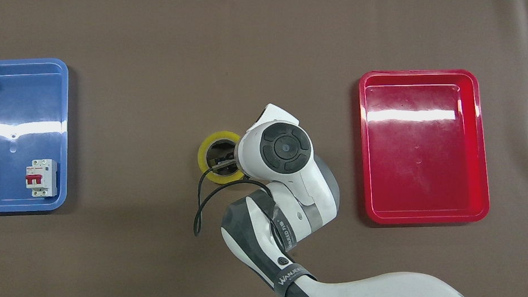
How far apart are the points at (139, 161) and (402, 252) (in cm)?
60.6
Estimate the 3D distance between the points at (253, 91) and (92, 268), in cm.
52.7
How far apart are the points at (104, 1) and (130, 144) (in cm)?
34.1
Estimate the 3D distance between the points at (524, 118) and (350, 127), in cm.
39.3
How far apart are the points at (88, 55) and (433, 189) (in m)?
0.828
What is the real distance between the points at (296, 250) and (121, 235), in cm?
38.3
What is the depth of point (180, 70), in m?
0.881
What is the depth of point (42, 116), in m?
0.860
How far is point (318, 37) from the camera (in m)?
0.886
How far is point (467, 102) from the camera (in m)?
0.846
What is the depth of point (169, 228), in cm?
84.0
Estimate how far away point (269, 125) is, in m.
0.525
